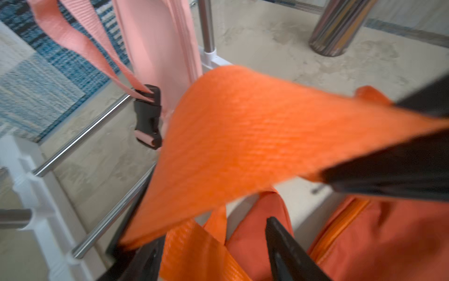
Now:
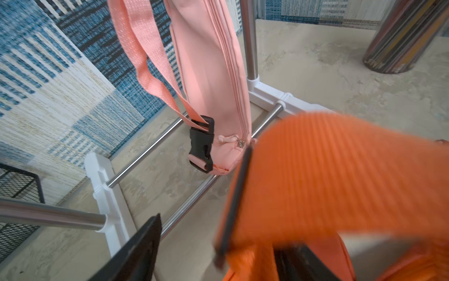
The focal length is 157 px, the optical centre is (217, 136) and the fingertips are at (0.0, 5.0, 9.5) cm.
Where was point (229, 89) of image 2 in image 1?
[180, 57]
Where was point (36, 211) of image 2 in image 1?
out of view
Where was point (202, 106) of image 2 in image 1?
[152, 78]
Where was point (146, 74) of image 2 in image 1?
[58, 20]
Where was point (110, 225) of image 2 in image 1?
[41, 220]
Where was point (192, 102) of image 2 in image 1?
[140, 72]
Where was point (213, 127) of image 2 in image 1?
[159, 97]
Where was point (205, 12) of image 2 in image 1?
out of view
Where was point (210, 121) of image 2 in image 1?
[156, 90]
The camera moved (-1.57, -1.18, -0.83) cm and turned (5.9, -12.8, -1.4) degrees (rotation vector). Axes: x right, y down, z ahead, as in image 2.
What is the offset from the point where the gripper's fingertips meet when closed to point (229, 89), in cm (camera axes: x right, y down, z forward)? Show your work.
In image 1: (180, 57)
Lens distortion: small, but non-square pixels can throw off triangulation
Depth ≈ 25.2 cm
Right of the camera ≈ 2.0 cm
Down from the camera ≈ -7.1 cm
From the fingertips = (right, down, depth) - fingertips = (2.0, -7.1, 25.2) - (0.0, 5.0, 9.5) = (2.0, -12.1, 15.7) cm
Between the fingers? no
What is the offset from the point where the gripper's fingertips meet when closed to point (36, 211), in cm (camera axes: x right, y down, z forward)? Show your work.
In image 1: out of view, so can't triangulate
Depth ≈ 18.4 cm
Right of the camera ≈ -21.2 cm
Down from the camera ≈ 8.2 cm
From the fingertips = (right, down, depth) - fingertips = (-21.2, 8.2, 18.4) - (0.0, 5.0, 9.5) = (-21.2, 3.2, 8.9) cm
Between the fingers? no
